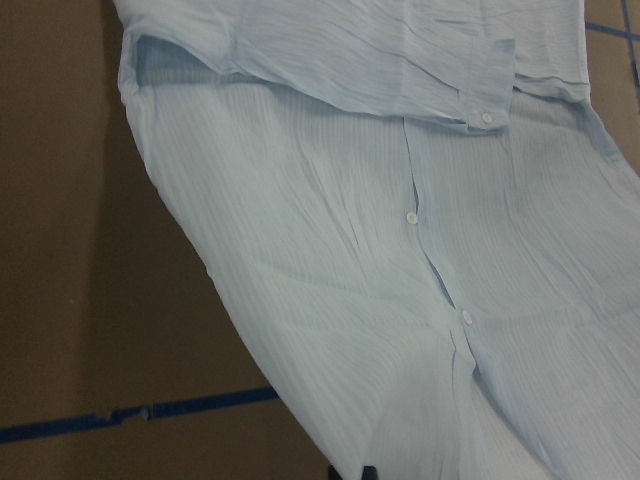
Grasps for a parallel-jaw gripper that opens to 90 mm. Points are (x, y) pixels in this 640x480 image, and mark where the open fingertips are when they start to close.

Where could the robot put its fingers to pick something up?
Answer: [[490, 109], [496, 40]]

